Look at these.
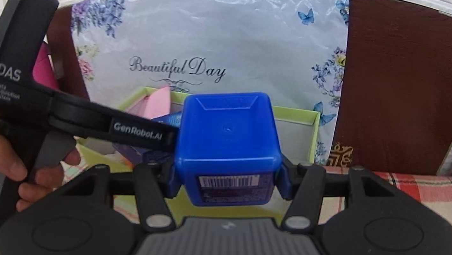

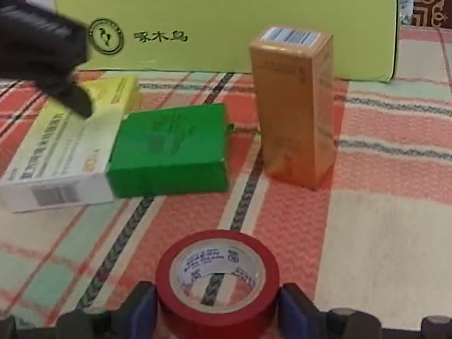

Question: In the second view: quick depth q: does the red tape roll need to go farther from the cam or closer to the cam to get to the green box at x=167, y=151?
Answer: Farther

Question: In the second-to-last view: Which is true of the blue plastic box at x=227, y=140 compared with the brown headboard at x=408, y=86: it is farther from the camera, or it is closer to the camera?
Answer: Closer

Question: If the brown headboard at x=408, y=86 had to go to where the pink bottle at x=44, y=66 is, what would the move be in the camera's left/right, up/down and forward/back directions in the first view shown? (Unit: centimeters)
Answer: Left: 65.3 cm, then up: 5.6 cm, then forward: 19.6 cm

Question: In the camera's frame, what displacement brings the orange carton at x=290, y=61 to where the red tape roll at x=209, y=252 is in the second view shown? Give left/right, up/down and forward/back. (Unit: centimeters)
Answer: Left: 3.3 cm, then down: 7.3 cm, then back: 2.5 cm

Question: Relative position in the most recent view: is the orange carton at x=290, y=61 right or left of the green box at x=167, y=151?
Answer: Right

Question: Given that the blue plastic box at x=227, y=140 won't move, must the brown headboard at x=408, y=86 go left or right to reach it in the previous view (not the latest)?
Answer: Left

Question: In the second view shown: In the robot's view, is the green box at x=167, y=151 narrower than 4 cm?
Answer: No

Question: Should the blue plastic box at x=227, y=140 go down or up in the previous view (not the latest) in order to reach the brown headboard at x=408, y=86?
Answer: Up

